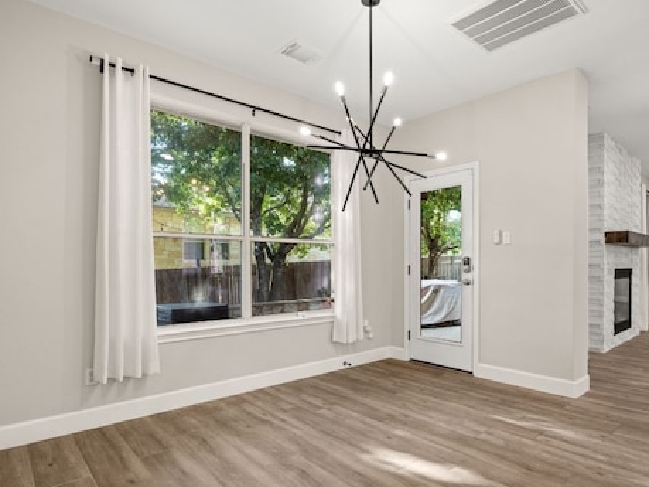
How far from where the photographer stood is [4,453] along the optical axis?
2.55 metres

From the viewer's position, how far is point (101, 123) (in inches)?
121

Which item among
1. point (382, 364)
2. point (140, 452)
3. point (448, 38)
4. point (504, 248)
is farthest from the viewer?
point (382, 364)

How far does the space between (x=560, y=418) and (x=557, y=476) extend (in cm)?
95

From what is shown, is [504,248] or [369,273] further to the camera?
[369,273]

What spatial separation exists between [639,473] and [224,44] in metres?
4.03

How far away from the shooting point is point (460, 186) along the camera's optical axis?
4.29 metres

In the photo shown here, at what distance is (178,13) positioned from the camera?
2969 mm

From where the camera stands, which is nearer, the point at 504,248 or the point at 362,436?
the point at 362,436

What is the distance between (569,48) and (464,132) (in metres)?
1.27

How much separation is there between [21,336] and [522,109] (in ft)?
14.4

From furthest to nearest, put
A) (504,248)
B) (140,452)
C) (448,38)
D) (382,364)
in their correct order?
(382,364) > (504,248) > (448,38) > (140,452)

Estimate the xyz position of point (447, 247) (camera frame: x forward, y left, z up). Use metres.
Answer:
(4.37, -1.38, -0.05)

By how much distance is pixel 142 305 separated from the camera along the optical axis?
9.93ft

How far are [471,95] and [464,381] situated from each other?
2.89 meters

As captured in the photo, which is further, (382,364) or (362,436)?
(382,364)

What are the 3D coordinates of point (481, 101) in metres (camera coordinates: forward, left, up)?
(4.11, -1.64, 1.46)

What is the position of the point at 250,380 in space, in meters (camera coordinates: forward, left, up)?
(3.68, 0.66, -1.26)

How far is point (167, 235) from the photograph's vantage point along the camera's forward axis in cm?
341

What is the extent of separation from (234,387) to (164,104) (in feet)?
8.03

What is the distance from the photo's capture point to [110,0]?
9.45ft

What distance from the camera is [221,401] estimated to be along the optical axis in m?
3.41

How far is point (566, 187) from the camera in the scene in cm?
341
